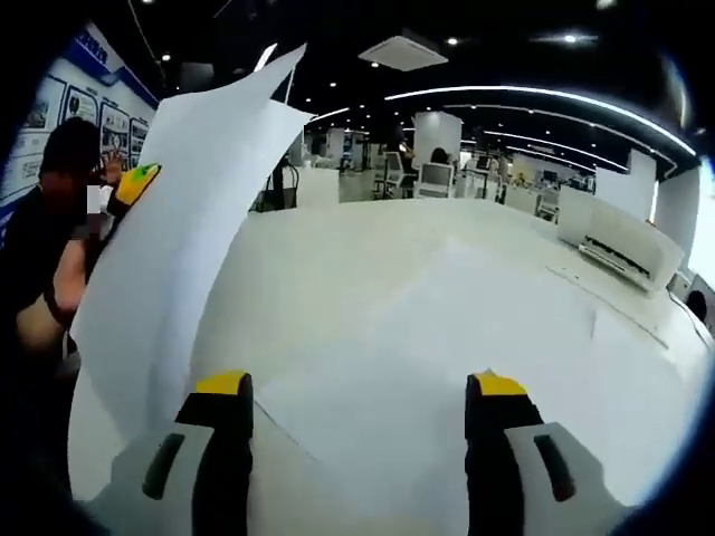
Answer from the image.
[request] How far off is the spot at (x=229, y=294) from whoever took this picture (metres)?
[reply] 0.194 meters
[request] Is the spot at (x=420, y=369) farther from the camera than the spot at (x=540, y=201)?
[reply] no
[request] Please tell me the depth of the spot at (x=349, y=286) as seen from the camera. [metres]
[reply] 0.218 meters
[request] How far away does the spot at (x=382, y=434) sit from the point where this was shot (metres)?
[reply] 0.094 meters
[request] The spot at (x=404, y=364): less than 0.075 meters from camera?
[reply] no
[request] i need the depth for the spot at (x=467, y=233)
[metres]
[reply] 0.392 meters
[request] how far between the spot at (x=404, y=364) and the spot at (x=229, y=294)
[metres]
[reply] 0.163 meters
